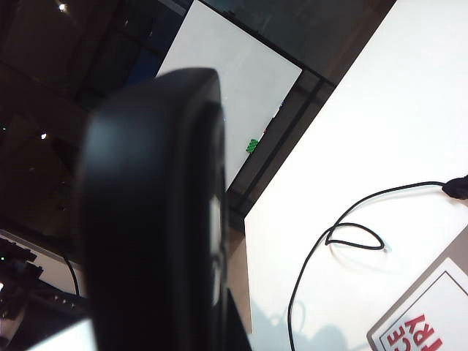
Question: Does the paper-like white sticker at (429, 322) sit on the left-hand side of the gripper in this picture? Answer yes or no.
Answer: No

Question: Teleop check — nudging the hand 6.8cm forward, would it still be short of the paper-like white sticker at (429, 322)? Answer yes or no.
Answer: Yes

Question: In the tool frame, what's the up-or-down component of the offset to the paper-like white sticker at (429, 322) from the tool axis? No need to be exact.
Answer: 13cm down

